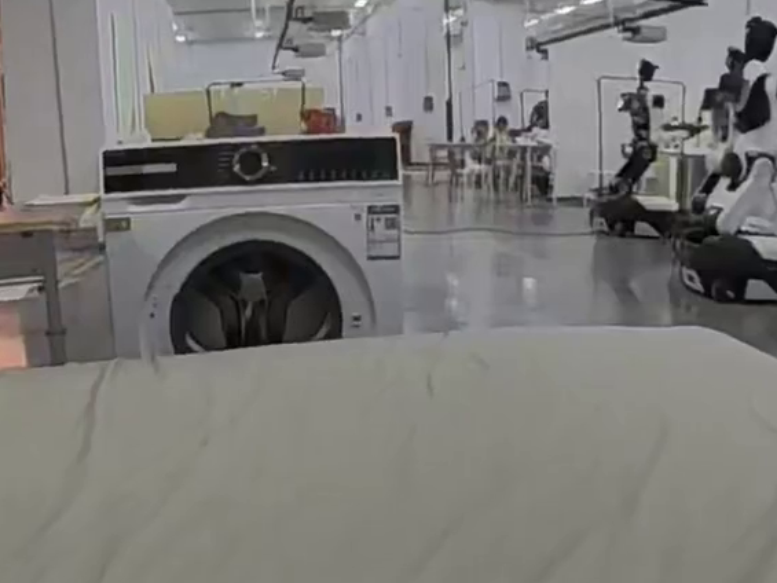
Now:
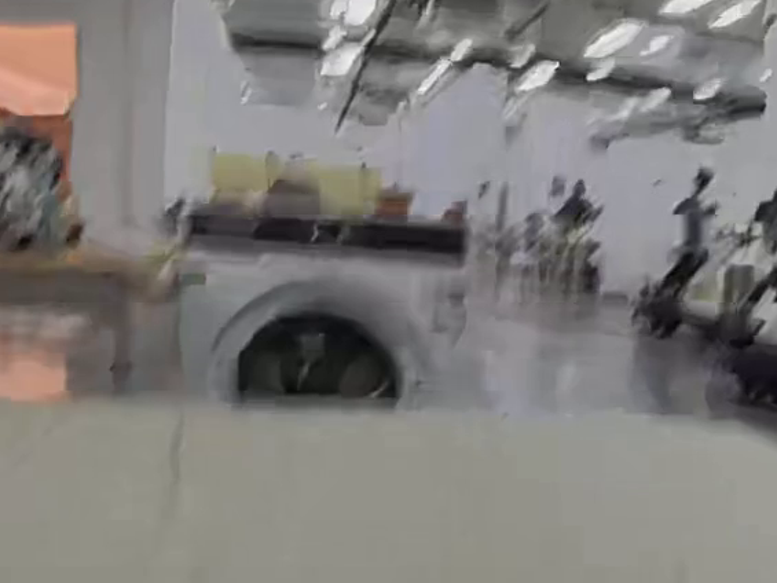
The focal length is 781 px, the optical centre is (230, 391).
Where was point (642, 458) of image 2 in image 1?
[594, 369]
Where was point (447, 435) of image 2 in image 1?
[377, 368]
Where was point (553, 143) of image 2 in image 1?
[495, 49]
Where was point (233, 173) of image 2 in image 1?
[171, 114]
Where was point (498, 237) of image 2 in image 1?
[448, 149]
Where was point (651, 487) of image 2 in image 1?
[603, 400]
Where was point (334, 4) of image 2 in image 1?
out of view
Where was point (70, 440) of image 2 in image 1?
out of view
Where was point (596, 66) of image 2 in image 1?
out of view
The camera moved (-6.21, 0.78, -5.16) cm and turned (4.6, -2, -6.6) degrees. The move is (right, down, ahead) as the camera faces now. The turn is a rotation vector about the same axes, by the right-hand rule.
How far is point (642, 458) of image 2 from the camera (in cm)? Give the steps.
Match in image 1: (594, 369)
Lens distortion: too large to triangulate
Estimated depth ≈ 87.0 cm
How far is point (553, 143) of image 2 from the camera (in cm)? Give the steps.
Match in image 1: (495, 49)
Lens distortion: too large to triangulate
Estimated depth ≈ 725.7 cm
